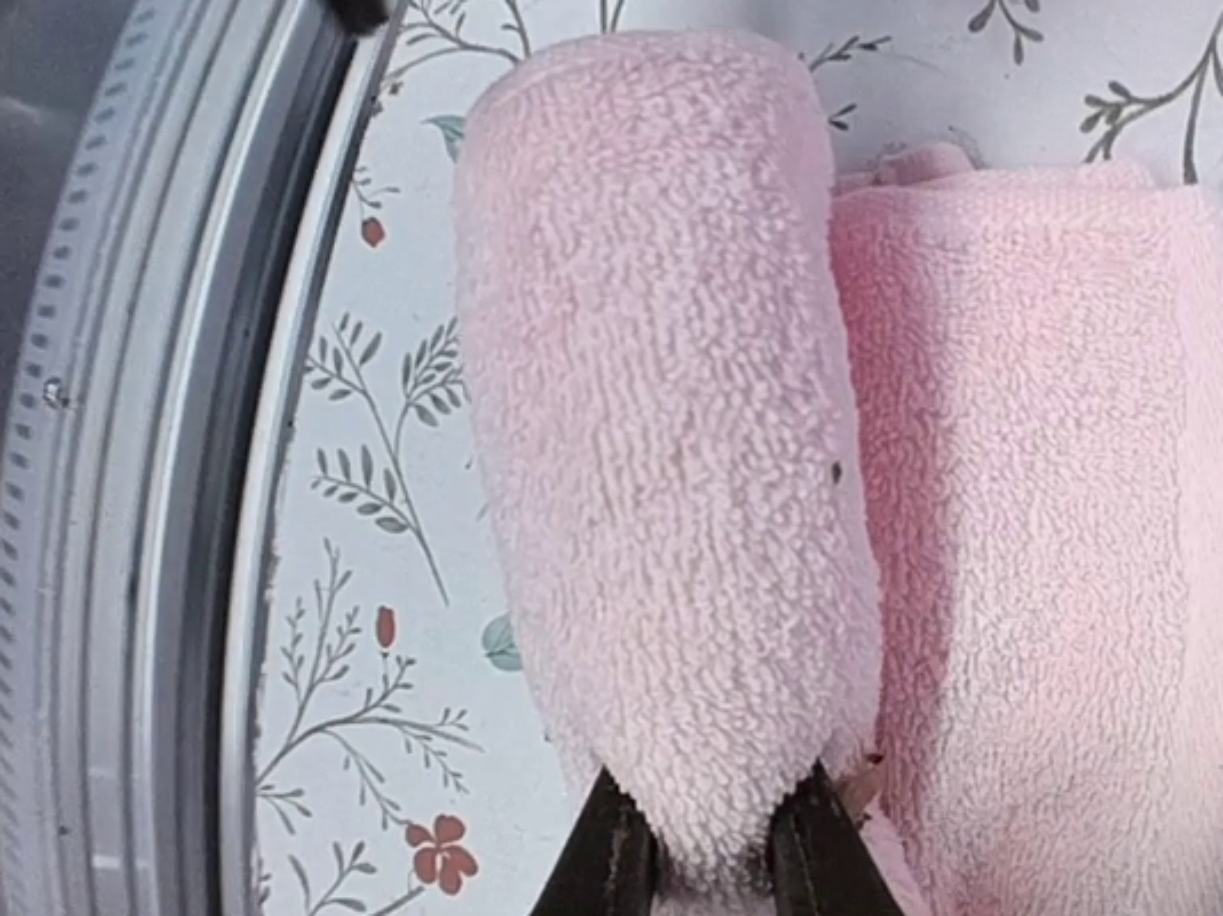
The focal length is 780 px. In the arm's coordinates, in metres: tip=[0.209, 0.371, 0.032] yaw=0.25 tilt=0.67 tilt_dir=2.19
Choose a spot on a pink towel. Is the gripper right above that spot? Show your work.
Pink towel: pixel (667, 422)
Going straight down, the gripper lands at: (714, 782)
Error right in the image ~ 0.002 m
Error up in the image ~ 0.045 m
Image right, in the arm's axes = (cos(yaw), sin(yaw)) = (cos(0.25), sin(0.25)) = (0.969, 0.247)
Image up, in the arm's axes = (-sin(yaw), cos(yaw)) = (-0.247, 0.969)
Move = error right * image right + error up * image up = 0.002 * (0.969, 0.247) + 0.045 * (-0.247, 0.969) = (-0.009, 0.044) m
New position = tip + move = (0.209, 0.371) + (-0.009, 0.044) = (0.200, 0.415) m
Distance to move = sqrt((-0.009)**2 + 0.044**2) = 0.045 m
Lined up (within 0.02 m)? 0.045 >= 0.02, so no
